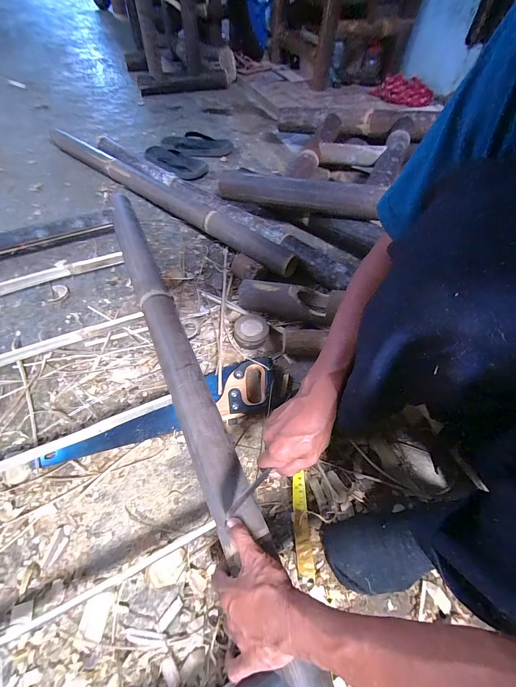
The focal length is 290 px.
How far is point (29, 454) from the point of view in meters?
0.47

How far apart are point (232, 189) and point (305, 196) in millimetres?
218

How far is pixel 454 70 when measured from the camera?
130.0cm

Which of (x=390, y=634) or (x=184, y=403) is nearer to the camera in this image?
(x=390, y=634)

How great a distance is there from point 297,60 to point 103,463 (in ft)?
7.14

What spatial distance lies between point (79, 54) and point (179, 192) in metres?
1.50

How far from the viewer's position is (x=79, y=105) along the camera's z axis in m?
1.24

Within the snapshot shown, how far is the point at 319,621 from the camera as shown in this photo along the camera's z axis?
0.28 meters

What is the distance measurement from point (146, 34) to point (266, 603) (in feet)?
6.65

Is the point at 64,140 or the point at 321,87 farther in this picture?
the point at 321,87

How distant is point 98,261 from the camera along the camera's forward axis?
2.356 feet

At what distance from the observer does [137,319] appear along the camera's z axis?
0.63 metres

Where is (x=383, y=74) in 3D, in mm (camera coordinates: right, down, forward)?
(678, -1448, 1536)

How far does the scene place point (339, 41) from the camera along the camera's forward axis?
4.189 ft

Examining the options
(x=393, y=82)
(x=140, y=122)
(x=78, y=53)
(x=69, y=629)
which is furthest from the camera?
(x=78, y=53)

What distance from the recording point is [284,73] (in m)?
1.52

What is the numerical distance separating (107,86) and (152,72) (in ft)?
0.78

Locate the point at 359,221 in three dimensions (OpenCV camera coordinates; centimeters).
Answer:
(26.8, -32.1, 75.2)

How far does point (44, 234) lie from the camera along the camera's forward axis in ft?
2.43

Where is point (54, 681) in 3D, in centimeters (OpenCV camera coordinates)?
(-25.6, 42.7, 36.0)

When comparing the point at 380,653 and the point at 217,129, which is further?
the point at 217,129

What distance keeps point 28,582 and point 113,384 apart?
0.32 metres

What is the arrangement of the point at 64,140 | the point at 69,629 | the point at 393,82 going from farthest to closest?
the point at 393,82
the point at 64,140
the point at 69,629
